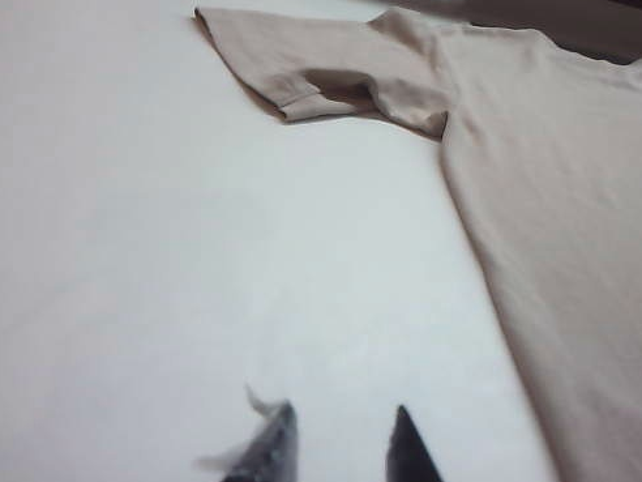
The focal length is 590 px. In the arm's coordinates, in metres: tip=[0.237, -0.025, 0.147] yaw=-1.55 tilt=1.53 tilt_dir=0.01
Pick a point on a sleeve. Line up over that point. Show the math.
Sleeve: pixel (312, 67)
Where the gripper would land: below the picture
Offset right in the picture ≈ -0.043 m
Offset up in the picture ≈ 0.384 m
Picture right, in the arm's axes = (cos(yaw), sin(yaw)) = (cos(-1.55), sin(-1.55)) = (0.021, -1.000)
Picture up, in the arm's axes = (-sin(yaw), cos(yaw)) = (1.000, 0.021)
Move = offset right × picture right + offset up × picture up = -0.043 × (0.021, -1.000) + 0.384 × (1.000, 0.021) = (0.383, 0.051) m
Target = tip + move = (0.237, -0.025) + (0.383, 0.051) = (0.620, 0.026) m
Distance to move = √(0.383² + 0.051²) = 0.386 m
Lined up before moving (within 0.02 m)? 0.386 ≥ 0.02, so no
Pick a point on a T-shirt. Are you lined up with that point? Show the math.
T-shirt: pixel (630, 195)
Where the gripper would land: below the picture
Offset right in the picture ≈ 0.219 m
Offset up in the picture ≈ 0.335 m
Picture right, in the arm's axes = (cos(yaw), sin(yaw)) = (cos(-1.55), sin(-1.55)) = (0.021, -1.000)
Picture up, in the arm's axes = (-sin(yaw), cos(yaw)) = (1.000, 0.021)
Move = offset right × picture right + offset up × picture up = 0.219 × (0.021, -1.000) + 0.335 × (1.000, 0.021) = (0.340, -0.212) m
Target = tip + move = (0.237, -0.025) + (0.340, -0.212) = (0.577, -0.237) m
Distance to move = √(0.340² + (-0.212)²) = 0.401 m
Lined up (within 0.02 m)? 0.401 ≥ 0.02, so no
